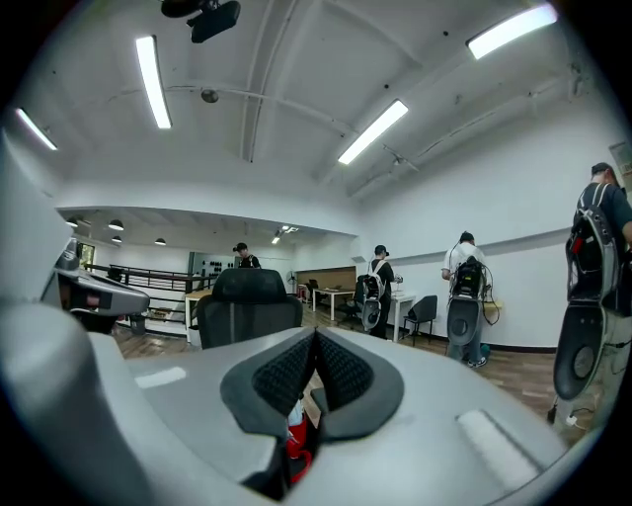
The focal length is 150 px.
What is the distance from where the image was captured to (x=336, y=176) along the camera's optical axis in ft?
10.240

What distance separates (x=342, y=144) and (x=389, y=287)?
8.459 ft

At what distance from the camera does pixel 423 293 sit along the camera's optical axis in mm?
2275

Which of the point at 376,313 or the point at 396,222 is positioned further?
the point at 396,222

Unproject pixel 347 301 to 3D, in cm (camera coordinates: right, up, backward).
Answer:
(73.8, -117.3, -339.5)

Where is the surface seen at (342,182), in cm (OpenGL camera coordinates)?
(62.4, 166.5, -332.8)

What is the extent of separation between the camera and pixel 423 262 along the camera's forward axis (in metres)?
2.322

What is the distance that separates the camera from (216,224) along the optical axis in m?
5.151

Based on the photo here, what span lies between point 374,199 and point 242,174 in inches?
114.99

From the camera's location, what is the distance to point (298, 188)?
9.906 feet

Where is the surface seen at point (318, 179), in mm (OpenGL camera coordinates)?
(58, 1668, -3207)

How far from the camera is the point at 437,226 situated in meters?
2.035

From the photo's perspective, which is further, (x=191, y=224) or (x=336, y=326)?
(x=191, y=224)

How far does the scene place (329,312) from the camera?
422.2 centimetres

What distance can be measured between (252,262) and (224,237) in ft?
12.723

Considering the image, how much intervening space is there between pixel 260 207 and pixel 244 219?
1.275ft

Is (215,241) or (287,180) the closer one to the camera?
(287,180)

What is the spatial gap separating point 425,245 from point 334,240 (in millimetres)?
2844

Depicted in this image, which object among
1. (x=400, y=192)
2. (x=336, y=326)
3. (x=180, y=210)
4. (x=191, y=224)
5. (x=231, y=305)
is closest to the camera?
(x=231, y=305)

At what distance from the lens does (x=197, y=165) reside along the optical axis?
216.6 cm

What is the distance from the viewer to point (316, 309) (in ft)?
14.931

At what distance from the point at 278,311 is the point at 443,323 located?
269.8 centimetres

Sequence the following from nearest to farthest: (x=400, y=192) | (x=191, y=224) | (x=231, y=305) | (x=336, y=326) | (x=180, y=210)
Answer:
(x=231, y=305) → (x=180, y=210) → (x=400, y=192) → (x=336, y=326) → (x=191, y=224)
